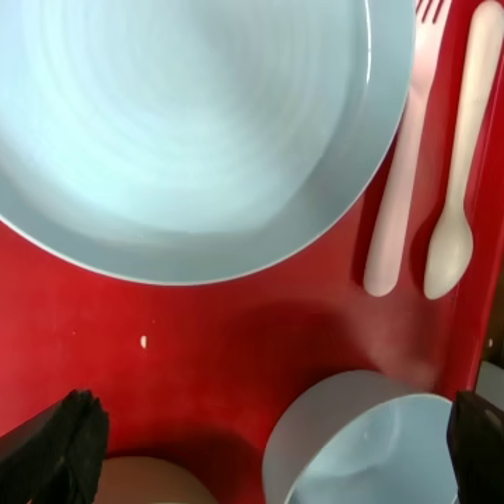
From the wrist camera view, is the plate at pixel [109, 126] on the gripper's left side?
yes
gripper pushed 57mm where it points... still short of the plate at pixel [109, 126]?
yes
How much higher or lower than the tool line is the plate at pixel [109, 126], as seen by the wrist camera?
up: 40mm
